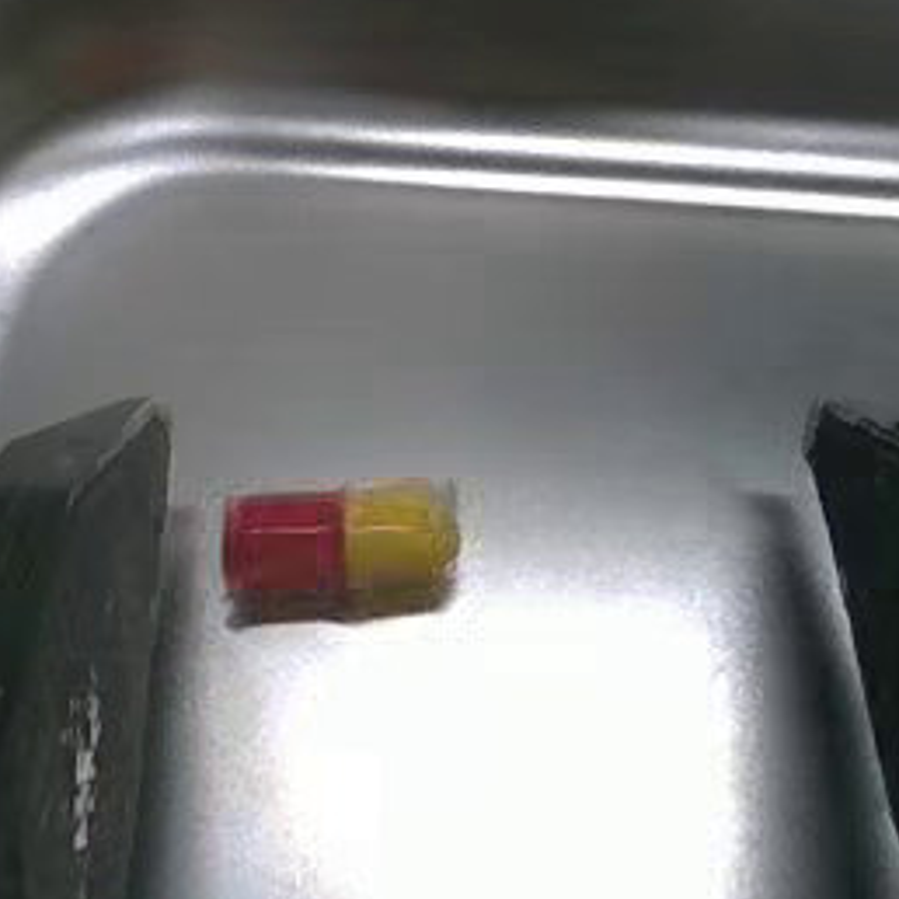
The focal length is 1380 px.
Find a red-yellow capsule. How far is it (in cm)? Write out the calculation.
Location: (367, 552)
Edge pixels: (223, 563), (459, 542)
Apparent span = √((459 − 223)² + (563 − 542)²) = 237 px
Physical span ≈ 1.8 cm
Depth = focal length × physical span / apparent span = 1380 × 1.8 / 237 = 10.5 cm
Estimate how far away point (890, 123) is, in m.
0.130
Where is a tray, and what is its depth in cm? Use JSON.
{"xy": [506, 137], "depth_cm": 13.3}
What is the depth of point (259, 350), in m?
0.123
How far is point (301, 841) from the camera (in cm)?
10.1
